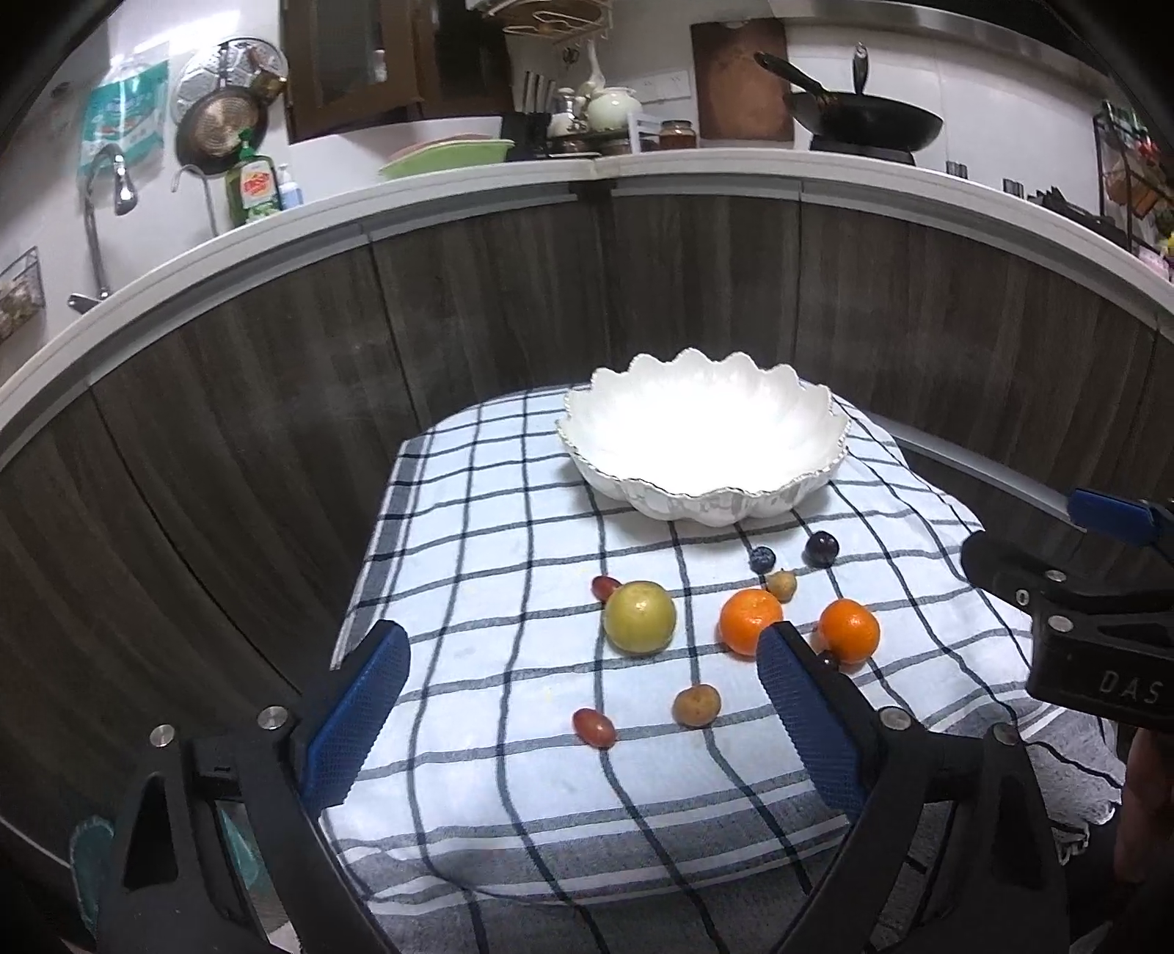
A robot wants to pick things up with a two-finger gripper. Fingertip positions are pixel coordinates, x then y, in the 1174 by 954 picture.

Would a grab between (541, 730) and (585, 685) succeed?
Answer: No

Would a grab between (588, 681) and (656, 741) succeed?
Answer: No

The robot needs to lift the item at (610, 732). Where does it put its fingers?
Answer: [[572, 754], [616, 707]]

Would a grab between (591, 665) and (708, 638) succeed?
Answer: No

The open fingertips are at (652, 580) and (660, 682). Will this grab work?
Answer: Yes

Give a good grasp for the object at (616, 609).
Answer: [[588, 636], [693, 624]]

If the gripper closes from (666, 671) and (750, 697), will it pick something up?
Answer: No

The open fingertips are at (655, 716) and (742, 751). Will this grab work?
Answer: No

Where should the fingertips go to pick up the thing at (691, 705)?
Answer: [[656, 702], [735, 716]]

